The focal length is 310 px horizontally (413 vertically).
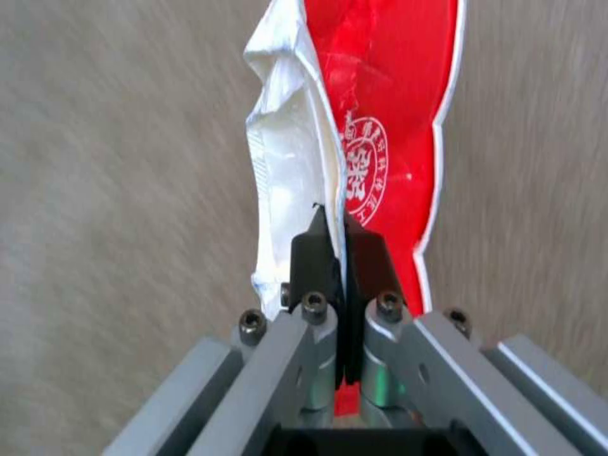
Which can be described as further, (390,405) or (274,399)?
(390,405)

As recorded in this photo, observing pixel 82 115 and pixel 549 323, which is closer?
pixel 549 323

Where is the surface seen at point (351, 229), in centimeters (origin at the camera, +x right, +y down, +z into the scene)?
(1.8, 0.1, 12.0)

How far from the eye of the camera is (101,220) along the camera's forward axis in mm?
254

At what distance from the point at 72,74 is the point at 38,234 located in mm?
117

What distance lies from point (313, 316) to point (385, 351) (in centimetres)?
2.2

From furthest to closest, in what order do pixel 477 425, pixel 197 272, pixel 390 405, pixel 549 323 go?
pixel 197 272 > pixel 549 323 > pixel 390 405 > pixel 477 425

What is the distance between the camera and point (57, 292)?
0.258 m

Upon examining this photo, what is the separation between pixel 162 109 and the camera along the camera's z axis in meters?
0.251

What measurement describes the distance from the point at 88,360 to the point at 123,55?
19.6cm

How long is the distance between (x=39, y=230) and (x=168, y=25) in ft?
0.592

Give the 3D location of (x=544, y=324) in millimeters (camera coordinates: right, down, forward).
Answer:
(119, 37, 150)

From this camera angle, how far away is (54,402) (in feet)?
0.793

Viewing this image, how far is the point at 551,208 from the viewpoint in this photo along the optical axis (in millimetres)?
156

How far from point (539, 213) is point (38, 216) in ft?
1.255

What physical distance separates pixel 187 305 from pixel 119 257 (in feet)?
0.239

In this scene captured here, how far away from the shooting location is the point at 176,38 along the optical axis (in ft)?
0.843

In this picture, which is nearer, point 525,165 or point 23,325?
point 525,165

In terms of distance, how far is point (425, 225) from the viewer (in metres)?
0.158

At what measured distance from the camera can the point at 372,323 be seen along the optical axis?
87 mm

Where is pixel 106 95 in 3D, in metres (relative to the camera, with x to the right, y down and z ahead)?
(-0.177, -0.087, 0.274)

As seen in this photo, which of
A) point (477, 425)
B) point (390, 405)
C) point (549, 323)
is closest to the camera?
point (477, 425)

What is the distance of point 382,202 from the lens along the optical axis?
15.8cm
